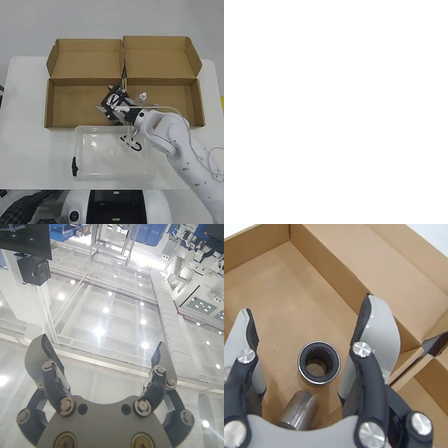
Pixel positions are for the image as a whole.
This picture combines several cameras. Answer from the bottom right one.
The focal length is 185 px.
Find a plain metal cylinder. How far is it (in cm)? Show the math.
Location: (299, 408)
Opposite edges: (286, 405), (314, 418)
Size in the image = √((314 - 286)² + (418 - 405)²) = 31 px
Physical size ≈ 3.8 cm
Depth = focal length · physical size / size in the image = 185 · 3.8 / 31 = 22.7 cm
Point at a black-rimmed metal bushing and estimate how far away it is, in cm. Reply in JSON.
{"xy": [318, 363], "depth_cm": 27.0}
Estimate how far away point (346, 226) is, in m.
0.387
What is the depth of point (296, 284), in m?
0.344
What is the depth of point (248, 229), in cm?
31.5
